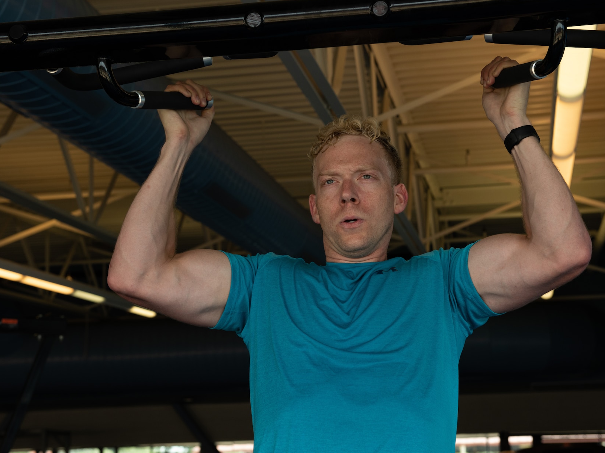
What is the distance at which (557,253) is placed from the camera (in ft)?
5.18

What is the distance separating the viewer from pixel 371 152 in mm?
1901

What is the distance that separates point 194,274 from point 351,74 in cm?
485

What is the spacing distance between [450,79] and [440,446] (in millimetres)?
5443

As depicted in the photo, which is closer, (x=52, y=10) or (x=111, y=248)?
(x=52, y=10)

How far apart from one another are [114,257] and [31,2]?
69.2 inches

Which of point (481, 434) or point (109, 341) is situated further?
point (481, 434)

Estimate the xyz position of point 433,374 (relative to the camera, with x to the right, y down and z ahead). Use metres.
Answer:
(0.29, 0.33, 1.56)

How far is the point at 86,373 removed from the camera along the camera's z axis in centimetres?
1101

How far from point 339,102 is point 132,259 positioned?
3246 millimetres

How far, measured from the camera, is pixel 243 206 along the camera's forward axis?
5.39 m

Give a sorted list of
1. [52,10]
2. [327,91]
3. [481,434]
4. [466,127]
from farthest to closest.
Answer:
[481,434]
[466,127]
[327,91]
[52,10]

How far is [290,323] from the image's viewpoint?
1.66 meters

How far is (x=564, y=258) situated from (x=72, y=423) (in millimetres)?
15053

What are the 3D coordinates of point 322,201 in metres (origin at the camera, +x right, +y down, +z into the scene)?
(0.05, -0.07, 1.87)

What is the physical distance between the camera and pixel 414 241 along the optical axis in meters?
8.01

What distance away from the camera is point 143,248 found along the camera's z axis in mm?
1661

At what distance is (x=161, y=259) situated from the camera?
171cm

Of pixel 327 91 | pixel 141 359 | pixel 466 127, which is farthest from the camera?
pixel 141 359

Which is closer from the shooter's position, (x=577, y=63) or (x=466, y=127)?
(x=577, y=63)

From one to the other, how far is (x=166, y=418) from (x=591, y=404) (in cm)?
834

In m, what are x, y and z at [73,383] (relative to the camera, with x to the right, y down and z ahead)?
(-3.57, 2.45, 11.14)

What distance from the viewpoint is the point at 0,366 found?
1107cm
